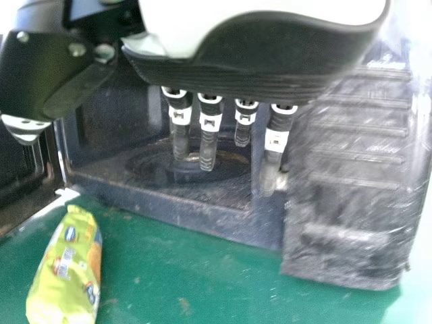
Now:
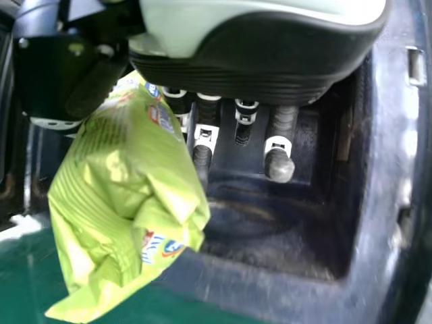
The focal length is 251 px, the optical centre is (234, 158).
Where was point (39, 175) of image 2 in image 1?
[69, 159]
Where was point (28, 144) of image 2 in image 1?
[55, 139]
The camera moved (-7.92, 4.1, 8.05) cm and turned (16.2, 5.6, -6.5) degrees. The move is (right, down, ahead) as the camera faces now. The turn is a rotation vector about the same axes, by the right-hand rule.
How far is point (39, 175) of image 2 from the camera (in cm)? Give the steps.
Same point in image 1: (69, 159)
Lens distortion: too large to triangulate
Depth by eye ~ 21.4 cm
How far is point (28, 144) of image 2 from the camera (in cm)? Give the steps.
Same point in image 1: (55, 139)
Lens distortion: too large to triangulate
Depth by eye ~ 20.8 cm
